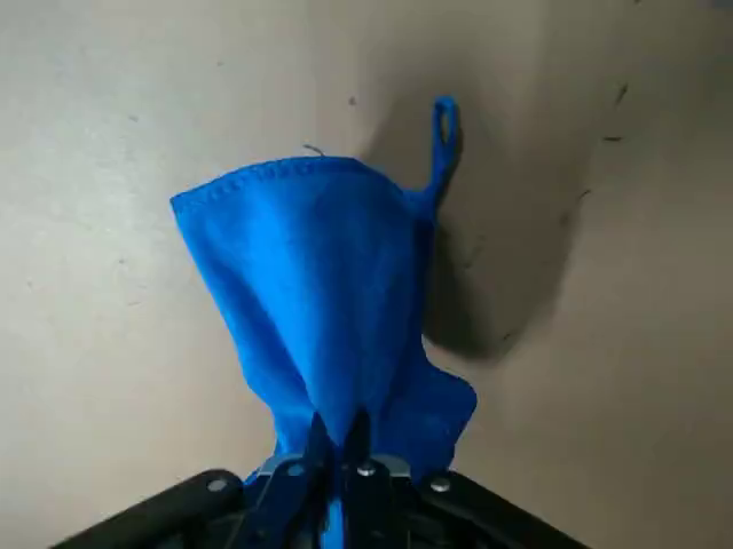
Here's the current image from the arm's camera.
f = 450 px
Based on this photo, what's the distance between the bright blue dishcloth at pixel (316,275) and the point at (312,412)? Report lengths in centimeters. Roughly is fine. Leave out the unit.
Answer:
5
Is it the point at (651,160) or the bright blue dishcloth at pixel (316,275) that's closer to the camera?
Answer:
bright blue dishcloth at pixel (316,275)
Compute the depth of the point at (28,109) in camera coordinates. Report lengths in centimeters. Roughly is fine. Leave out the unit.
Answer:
21
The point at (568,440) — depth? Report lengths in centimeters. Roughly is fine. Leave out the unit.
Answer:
31
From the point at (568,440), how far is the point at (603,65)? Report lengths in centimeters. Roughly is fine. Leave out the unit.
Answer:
24
